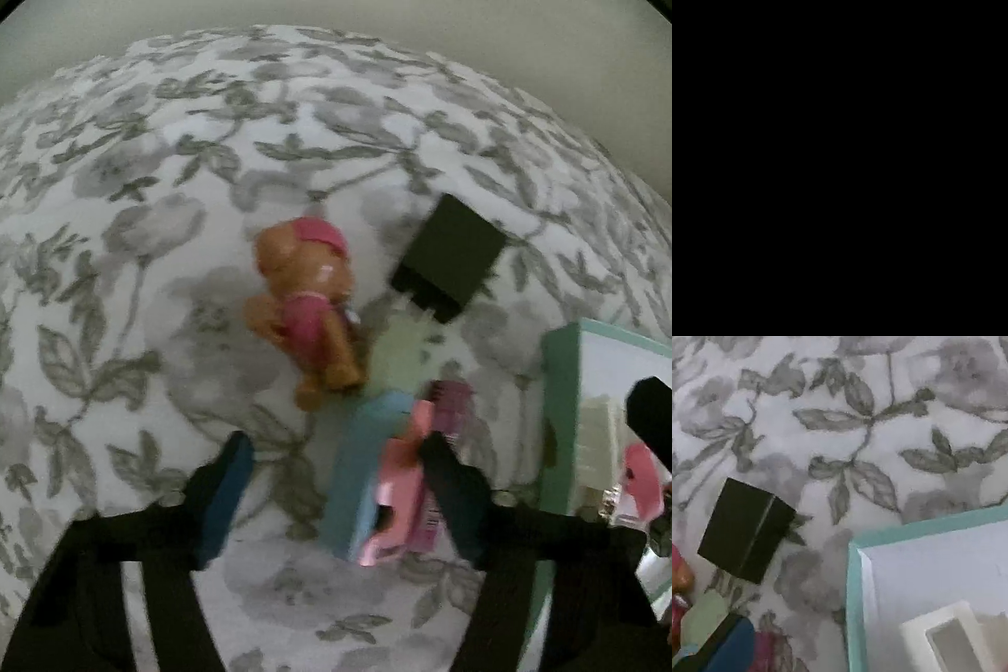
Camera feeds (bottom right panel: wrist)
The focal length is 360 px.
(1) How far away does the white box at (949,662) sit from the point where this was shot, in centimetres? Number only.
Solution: 13.1
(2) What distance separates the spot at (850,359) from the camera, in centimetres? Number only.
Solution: 24.7
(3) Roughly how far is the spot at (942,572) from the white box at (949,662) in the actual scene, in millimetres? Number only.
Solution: 50
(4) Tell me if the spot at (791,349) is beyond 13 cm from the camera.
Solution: Yes.
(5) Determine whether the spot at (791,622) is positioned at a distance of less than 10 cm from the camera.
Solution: No.
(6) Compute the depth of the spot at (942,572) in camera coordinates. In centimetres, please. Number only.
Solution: 17.0
